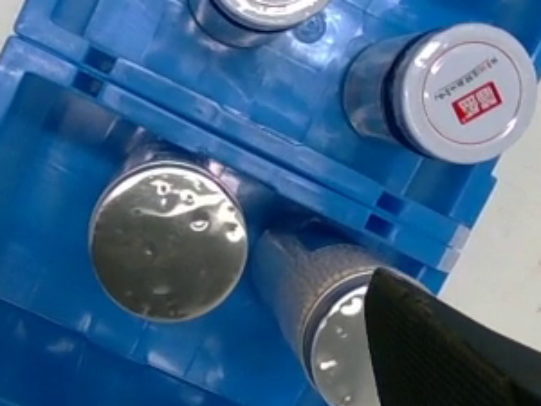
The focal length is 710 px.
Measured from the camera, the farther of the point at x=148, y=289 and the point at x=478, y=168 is the point at x=478, y=168.
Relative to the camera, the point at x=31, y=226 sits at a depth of 0.385 m.
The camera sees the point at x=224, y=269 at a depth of 0.254 m.
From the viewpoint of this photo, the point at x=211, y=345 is 0.412 m away.
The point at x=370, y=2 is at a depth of 0.401 m.
